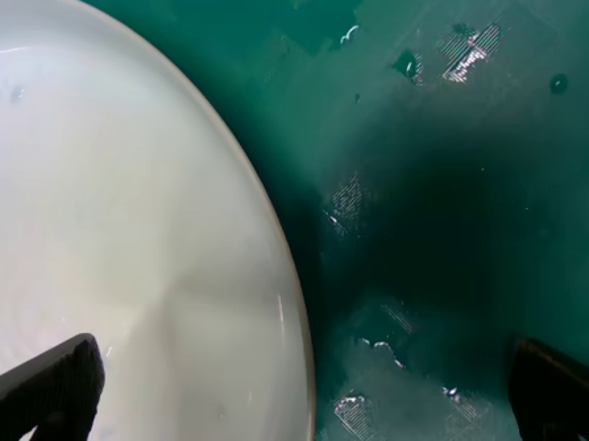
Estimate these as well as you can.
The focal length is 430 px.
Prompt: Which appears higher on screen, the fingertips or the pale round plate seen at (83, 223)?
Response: the pale round plate seen at (83, 223)

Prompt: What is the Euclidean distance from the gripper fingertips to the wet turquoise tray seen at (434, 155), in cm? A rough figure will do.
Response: 5

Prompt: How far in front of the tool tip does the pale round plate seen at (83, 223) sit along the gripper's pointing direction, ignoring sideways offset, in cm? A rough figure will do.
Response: 3

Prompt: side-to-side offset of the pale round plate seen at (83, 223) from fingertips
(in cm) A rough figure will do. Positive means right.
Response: -6

